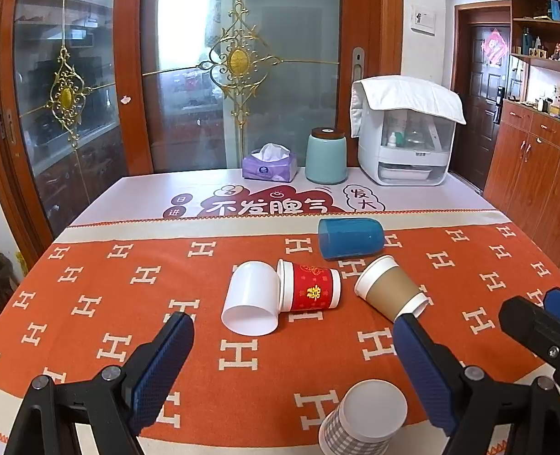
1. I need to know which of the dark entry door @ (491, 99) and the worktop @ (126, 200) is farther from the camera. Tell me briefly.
The dark entry door is farther.
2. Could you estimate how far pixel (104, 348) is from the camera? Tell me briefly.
Its depth is about 301 mm.
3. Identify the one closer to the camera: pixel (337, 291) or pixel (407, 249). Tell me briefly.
Going with pixel (337, 291).
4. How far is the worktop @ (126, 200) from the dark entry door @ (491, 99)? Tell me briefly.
3375 mm or so.
